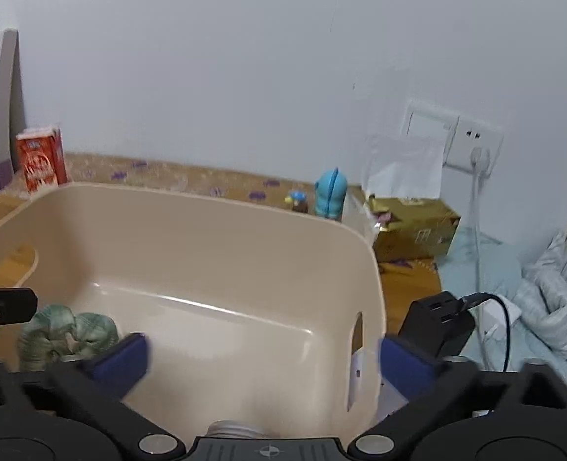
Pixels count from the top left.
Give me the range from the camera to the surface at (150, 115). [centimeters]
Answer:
62.9 cm
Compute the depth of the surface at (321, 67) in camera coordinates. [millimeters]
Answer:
543 mm
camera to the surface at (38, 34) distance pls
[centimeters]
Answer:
56.0 cm
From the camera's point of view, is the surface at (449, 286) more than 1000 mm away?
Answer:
nope
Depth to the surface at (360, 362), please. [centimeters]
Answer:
21.6 cm
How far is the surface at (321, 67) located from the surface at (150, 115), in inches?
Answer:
12.6 in
